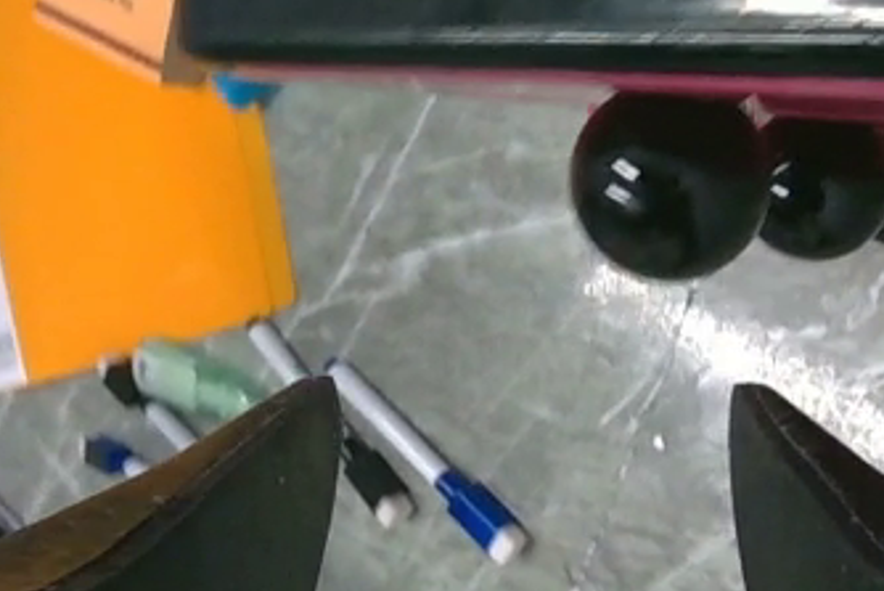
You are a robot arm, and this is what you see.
From the camera's view, which side of the orange folder at (112, 192) should I push, right or left, to slide it away from the black knob at (665, 170)?
right

Pushing the orange folder at (112, 192) away from the black knob at (665, 170): left or right, camera view?
left

To focus on the black knob at (665, 170) instead of the orange folder at (112, 192), should a photographer set the lens farther or nearer?
nearer

If this photo were converted to a disparity image with closer points shown lighter, which would be darker, the black knob at (665, 170) or the orange folder at (112, 192)?
the orange folder

